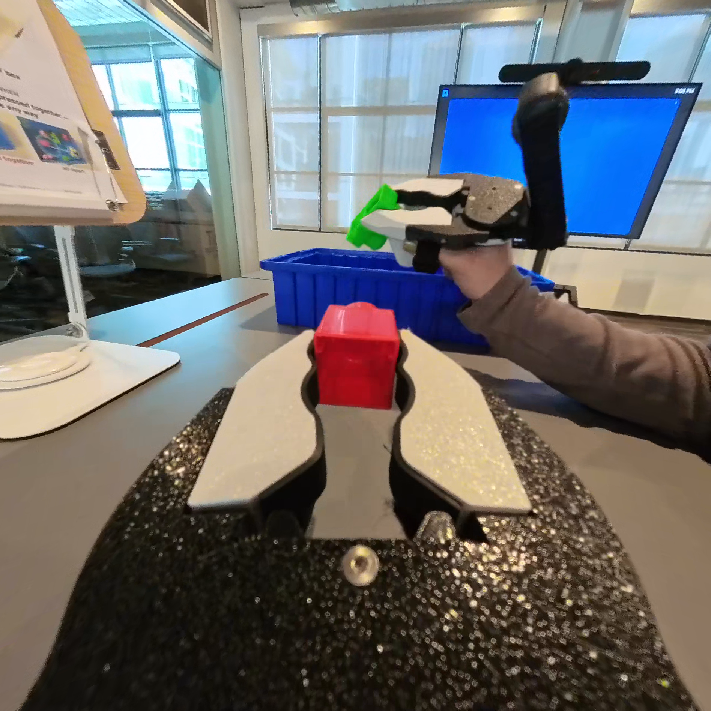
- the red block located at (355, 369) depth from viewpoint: 11 centimeters
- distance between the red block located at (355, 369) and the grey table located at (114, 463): 21 centimeters
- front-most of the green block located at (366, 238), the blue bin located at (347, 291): The green block
